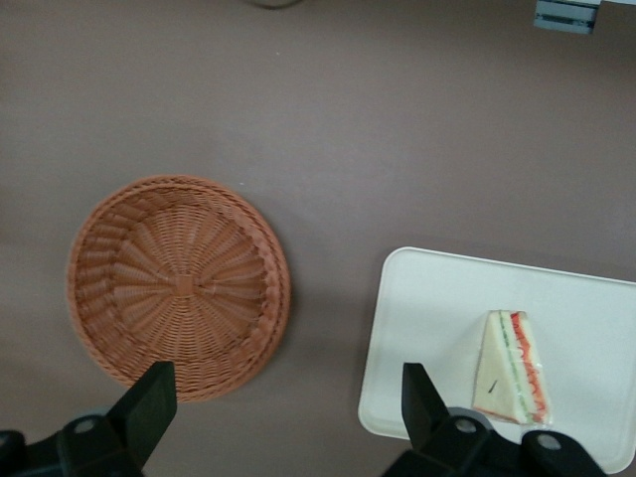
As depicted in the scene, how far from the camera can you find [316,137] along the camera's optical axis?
0.526 metres

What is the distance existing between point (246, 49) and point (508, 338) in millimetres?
520

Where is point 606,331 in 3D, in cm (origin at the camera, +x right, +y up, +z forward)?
(38.9, -11.9, 52.1)

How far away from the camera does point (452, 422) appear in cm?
10.5

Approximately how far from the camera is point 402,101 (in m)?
0.519

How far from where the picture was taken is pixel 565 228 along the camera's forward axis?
0.518 m

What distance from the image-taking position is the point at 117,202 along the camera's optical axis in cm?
48.6

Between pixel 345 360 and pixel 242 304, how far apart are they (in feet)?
0.534

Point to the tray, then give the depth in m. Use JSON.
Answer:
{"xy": [427, 328], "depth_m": 0.531}

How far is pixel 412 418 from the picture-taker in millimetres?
129

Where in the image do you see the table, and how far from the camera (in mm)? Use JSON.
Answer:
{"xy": [318, 119], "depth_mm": 525}

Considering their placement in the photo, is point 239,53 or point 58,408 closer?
point 239,53

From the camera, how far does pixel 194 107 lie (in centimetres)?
53.1

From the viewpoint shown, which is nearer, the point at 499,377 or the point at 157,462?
the point at 499,377

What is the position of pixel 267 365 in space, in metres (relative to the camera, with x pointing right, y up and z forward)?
(-0.075, -0.172, 0.545)

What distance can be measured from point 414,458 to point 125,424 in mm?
82

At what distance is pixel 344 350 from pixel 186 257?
25.3 centimetres

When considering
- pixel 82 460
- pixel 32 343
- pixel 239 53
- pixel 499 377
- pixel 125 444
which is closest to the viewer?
pixel 82 460

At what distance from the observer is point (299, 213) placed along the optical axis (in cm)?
53.2
